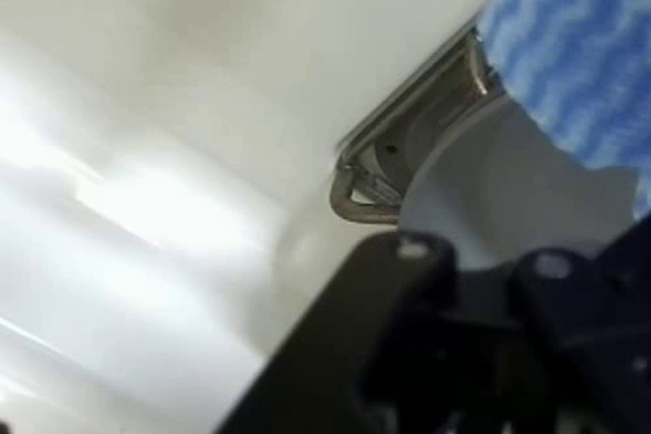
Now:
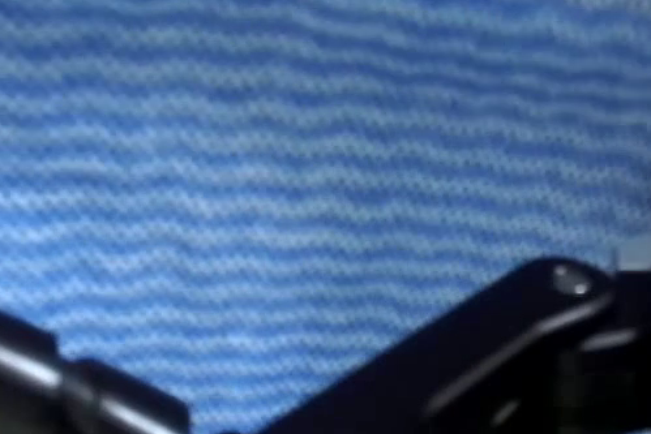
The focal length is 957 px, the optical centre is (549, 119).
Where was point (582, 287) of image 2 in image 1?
on the gripper
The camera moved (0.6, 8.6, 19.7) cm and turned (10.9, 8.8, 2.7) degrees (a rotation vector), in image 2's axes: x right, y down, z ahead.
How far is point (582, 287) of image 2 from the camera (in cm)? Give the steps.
In image 1: it moves with the camera, so can't triangulate
Depth by eye: about 11.8 cm
